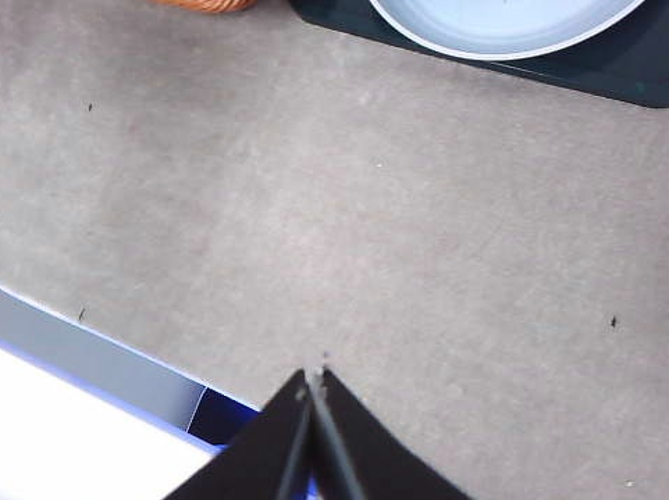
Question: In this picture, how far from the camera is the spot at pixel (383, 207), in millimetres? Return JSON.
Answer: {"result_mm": 401}

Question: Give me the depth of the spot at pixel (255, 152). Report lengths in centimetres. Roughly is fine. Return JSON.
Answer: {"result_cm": 43}

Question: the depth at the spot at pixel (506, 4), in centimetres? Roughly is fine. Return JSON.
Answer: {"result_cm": 40}

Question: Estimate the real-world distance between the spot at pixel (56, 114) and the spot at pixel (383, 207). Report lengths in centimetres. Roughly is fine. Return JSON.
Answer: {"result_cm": 28}

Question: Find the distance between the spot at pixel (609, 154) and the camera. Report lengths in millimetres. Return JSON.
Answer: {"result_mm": 369}

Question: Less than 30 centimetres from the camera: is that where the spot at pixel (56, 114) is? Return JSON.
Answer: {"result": false}

